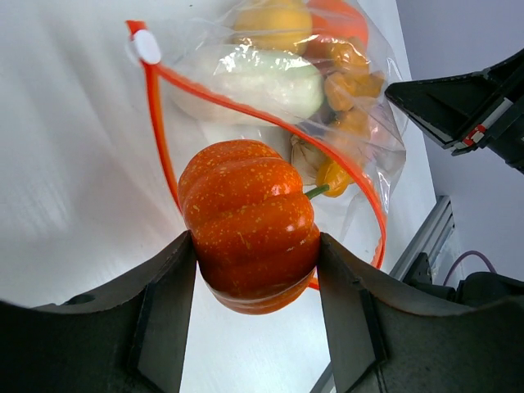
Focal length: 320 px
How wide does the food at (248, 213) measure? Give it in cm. 4.9 centimeters.
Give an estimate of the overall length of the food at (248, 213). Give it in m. 0.077 meters.
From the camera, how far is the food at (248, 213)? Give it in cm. 11.9 centimeters.
